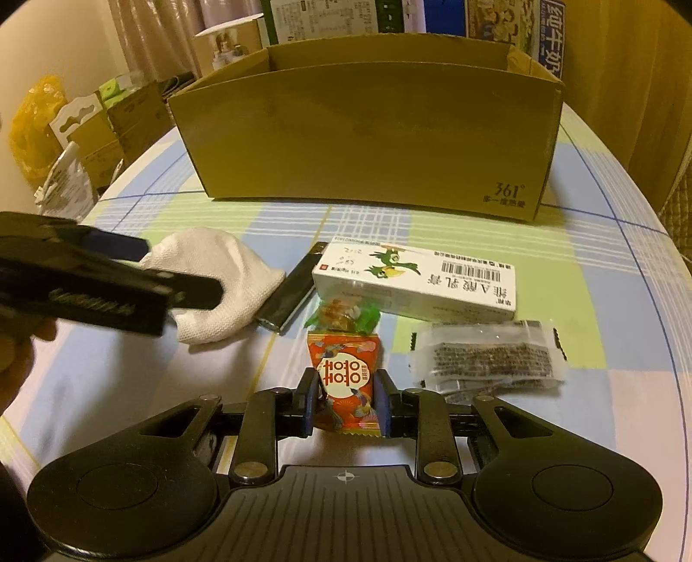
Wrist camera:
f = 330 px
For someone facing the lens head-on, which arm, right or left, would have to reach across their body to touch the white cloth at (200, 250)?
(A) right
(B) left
(B)
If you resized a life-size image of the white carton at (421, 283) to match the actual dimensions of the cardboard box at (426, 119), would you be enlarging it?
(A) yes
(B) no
(A)
